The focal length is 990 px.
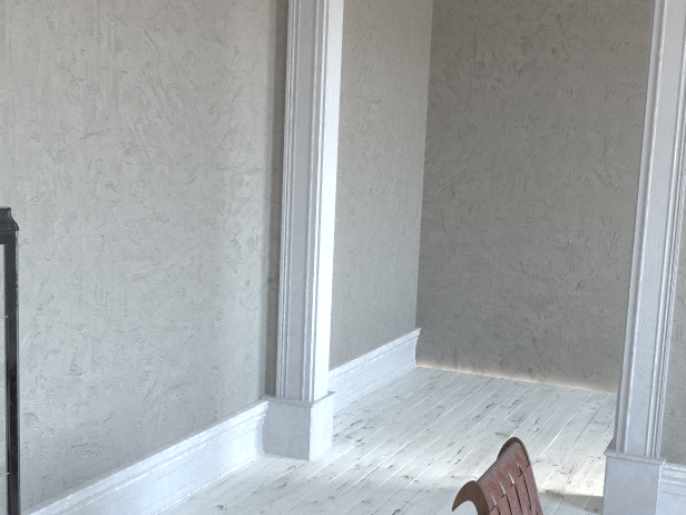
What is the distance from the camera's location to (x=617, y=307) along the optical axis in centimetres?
676

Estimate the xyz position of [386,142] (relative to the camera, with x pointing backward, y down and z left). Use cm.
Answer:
(-653, -76, -29)

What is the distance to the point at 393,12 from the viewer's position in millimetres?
6434

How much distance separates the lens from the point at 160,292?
4.26m

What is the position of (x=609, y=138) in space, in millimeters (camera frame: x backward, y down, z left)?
(-6682, -798, -1797)

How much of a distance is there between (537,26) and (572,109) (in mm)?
623

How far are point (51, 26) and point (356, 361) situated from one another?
10.9 feet

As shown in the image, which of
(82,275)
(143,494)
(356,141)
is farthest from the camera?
(356,141)

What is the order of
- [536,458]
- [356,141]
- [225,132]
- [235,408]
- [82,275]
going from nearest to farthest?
[82,275]
[225,132]
[235,408]
[536,458]
[356,141]

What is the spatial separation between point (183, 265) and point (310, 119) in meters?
1.07

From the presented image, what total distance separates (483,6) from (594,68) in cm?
89

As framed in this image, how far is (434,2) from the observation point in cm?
709

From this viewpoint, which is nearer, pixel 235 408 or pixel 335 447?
pixel 235 408

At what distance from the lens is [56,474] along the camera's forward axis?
12.2ft

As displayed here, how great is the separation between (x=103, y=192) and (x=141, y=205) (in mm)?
267

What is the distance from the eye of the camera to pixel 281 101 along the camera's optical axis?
5.04m

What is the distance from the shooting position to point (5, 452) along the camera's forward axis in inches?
101

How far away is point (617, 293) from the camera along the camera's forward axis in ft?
22.2

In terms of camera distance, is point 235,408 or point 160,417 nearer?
point 160,417

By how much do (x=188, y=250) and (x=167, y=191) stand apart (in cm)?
32

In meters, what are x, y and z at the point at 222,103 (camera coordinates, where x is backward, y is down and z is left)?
(-4.59, -0.71, 0.56)

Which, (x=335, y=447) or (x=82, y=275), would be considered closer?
(x=82, y=275)

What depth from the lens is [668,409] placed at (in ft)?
14.4
